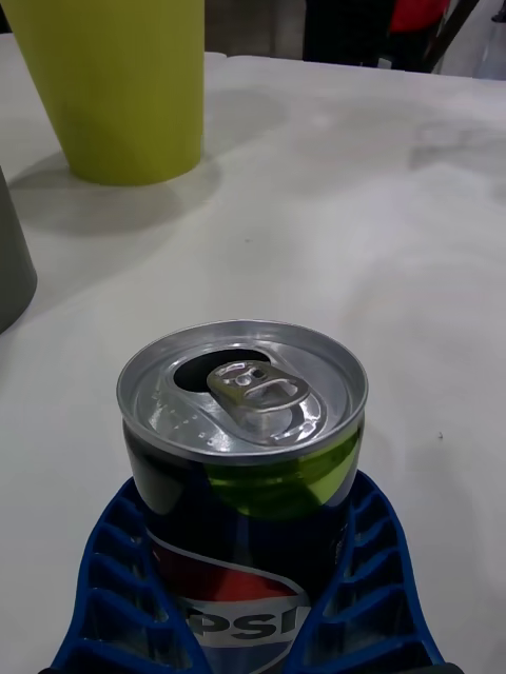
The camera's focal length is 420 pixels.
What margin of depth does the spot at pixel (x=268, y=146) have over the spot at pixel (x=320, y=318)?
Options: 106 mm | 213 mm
213 mm
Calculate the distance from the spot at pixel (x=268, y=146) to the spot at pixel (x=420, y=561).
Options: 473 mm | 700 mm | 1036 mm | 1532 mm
473 mm
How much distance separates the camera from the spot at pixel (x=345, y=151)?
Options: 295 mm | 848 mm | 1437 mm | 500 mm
500 mm
